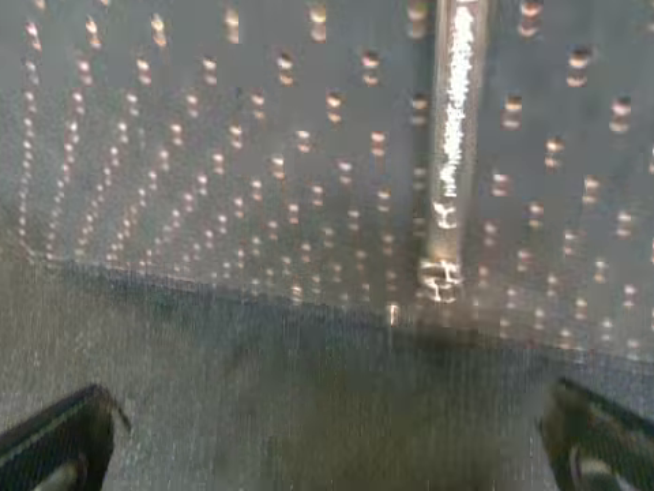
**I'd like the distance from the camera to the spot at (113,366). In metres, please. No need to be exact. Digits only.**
0.25

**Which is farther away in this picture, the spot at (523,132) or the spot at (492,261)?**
spot at (492,261)

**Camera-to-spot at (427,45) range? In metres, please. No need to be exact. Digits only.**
0.11

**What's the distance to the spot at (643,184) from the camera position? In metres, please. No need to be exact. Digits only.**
0.13

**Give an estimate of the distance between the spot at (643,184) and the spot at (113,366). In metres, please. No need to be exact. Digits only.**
0.26

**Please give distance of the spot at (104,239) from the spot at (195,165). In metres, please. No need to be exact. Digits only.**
0.11

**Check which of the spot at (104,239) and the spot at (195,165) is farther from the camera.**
spot at (104,239)

